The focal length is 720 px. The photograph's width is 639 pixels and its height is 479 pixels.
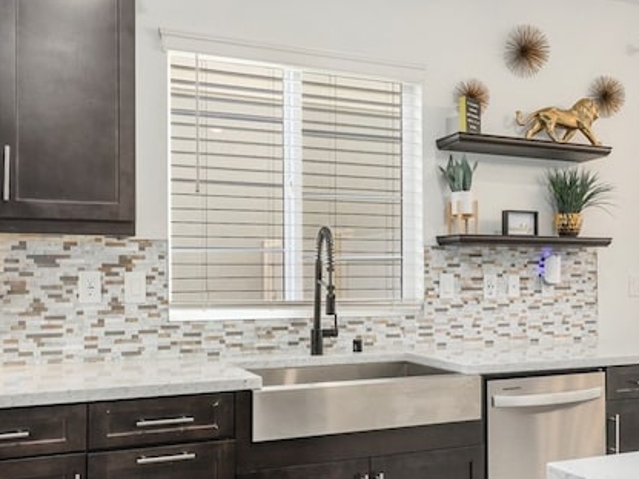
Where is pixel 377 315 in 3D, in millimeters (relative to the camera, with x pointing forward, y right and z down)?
(3315, 270, 355)

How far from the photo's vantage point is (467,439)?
267 cm

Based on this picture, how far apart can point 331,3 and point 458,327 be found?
164cm

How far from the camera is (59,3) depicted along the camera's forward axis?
2.53 metres

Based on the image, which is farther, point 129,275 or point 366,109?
point 366,109

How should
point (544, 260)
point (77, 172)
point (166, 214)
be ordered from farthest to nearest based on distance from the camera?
point (544, 260) → point (166, 214) → point (77, 172)

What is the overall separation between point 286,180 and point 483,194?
102cm

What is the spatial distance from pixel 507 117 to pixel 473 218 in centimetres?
59

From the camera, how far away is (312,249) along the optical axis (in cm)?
326

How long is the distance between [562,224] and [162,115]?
202 centimetres

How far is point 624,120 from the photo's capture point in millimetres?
3956

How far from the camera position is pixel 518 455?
2740 mm

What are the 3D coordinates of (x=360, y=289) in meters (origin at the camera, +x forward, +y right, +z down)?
(3.35, 0.19, 0.24)

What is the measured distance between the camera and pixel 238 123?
3.17m

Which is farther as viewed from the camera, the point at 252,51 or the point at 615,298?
the point at 615,298

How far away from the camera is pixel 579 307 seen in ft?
12.3

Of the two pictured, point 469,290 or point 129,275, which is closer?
point 129,275

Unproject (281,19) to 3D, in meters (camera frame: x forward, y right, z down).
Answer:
(3.23, -0.16, -0.97)

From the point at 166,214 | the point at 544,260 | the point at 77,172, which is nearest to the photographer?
the point at 77,172

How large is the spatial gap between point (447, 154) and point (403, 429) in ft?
4.89

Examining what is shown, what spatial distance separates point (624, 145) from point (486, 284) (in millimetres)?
1224

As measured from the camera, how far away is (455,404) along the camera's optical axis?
2639mm

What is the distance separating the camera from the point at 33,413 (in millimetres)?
2104
